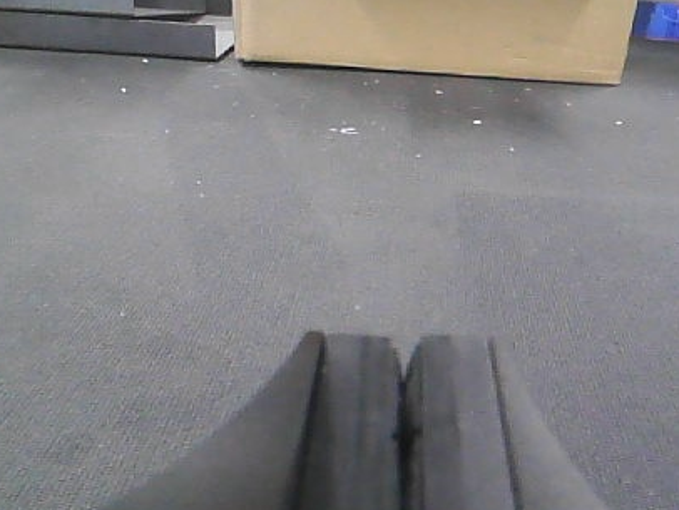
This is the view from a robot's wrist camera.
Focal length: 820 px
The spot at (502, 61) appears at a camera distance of 93 cm.
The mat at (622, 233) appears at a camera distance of 55 cm.
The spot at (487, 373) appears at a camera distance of 10 cm.
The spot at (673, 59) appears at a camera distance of 110 cm.
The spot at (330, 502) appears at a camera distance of 8 cm.
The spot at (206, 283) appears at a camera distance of 46 cm.
